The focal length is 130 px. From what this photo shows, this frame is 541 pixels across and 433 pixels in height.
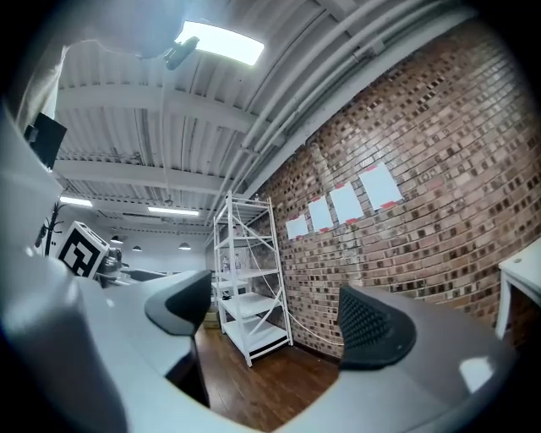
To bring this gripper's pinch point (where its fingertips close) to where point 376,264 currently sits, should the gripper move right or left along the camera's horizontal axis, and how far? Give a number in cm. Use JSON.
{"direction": "right", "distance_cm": 72.1}

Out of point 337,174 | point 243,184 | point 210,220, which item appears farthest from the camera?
point 210,220

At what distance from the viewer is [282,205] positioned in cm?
159.7

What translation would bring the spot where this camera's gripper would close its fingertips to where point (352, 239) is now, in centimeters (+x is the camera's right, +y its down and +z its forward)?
(61.6, 15.5, 75.9)

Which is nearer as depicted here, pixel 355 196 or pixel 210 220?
pixel 355 196

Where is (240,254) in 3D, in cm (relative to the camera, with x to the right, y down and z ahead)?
(-67.3, 91.8, 262.8)

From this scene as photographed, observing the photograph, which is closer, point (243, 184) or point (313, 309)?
point (313, 309)

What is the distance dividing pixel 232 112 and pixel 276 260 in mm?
1873

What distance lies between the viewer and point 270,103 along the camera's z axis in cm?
105.8

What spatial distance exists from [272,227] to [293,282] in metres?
0.712

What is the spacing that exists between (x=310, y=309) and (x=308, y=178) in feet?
4.394

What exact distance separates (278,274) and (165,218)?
13.970 ft

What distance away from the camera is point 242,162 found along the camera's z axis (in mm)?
2302

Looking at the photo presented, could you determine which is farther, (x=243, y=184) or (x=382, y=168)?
(x=243, y=184)

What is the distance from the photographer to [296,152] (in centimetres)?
146.2

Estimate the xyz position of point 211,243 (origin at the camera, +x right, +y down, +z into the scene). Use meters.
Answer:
(-2.584, 1.363, 5.116)

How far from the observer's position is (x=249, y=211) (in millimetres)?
1784

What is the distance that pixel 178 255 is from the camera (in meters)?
4.372

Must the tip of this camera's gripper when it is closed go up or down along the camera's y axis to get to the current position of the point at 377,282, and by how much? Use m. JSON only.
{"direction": "down", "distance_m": 0.423}

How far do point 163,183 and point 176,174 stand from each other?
0.982 feet

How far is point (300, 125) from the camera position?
1.421 meters

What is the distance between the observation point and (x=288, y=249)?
143.8 centimetres

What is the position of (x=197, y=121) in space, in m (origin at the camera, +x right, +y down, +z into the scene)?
(-1.025, -1.255, 1.392)

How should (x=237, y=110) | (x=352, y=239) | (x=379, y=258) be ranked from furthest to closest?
(x=237, y=110) > (x=352, y=239) > (x=379, y=258)

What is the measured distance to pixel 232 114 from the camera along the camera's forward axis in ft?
4.102

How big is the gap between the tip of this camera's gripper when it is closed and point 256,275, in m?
1.360

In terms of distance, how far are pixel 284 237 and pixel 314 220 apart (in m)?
0.482
